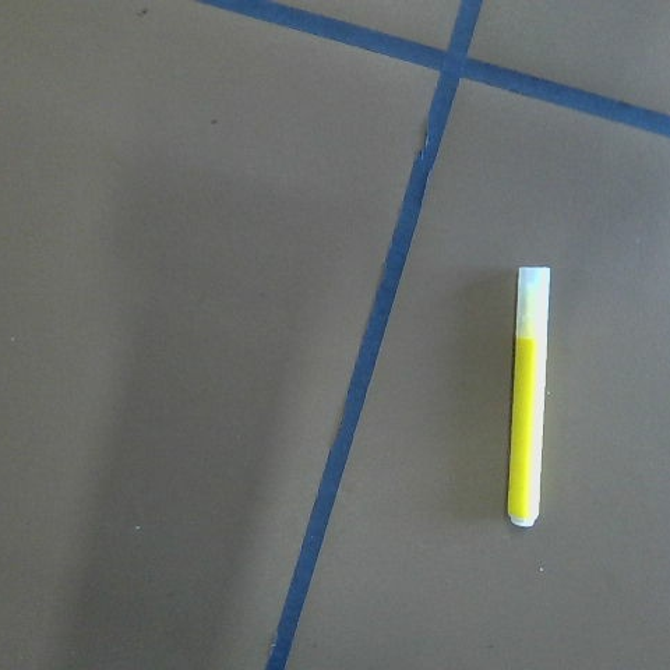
Guess the length of the yellow marker pen. I need it in mm. 135 mm
how wide would u say the yellow marker pen is
I need it in mm. 17 mm
Say the depth of the yellow marker pen. I need it in mm. 333 mm
